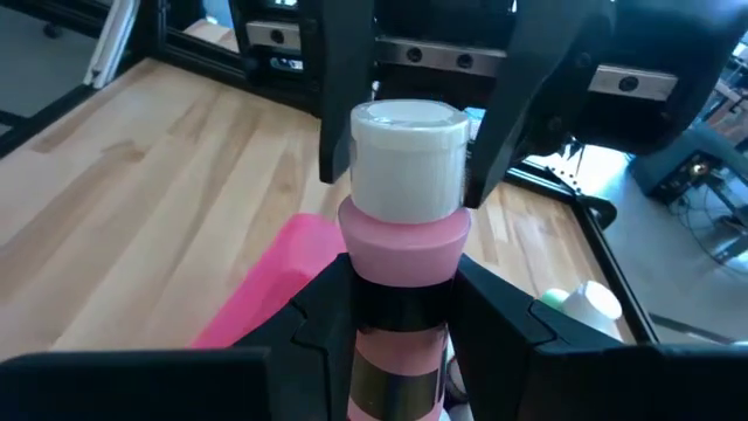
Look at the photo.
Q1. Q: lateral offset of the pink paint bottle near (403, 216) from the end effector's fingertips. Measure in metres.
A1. left by 0.004

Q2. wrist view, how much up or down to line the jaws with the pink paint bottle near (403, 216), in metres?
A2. up by 0.025

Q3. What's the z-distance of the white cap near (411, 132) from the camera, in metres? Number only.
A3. 0.074

